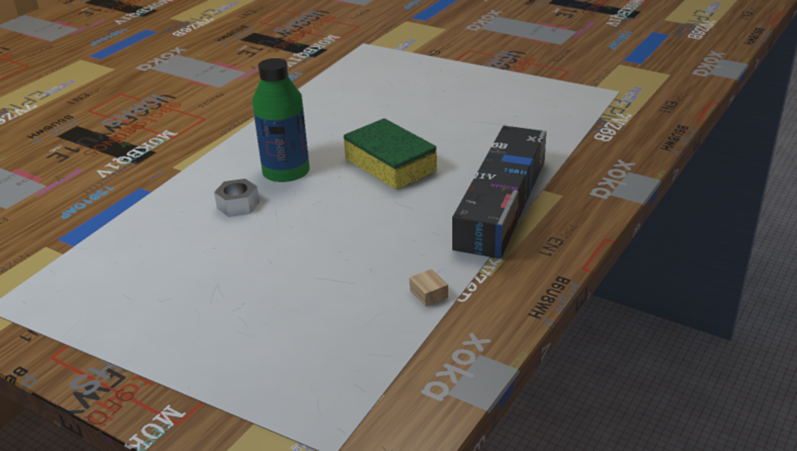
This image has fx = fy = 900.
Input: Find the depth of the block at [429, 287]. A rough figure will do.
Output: 79 centimetres
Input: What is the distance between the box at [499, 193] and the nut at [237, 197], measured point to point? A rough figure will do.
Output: 27 centimetres
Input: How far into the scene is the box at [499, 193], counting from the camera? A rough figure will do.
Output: 87 centimetres
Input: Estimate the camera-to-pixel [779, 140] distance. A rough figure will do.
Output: 239 centimetres
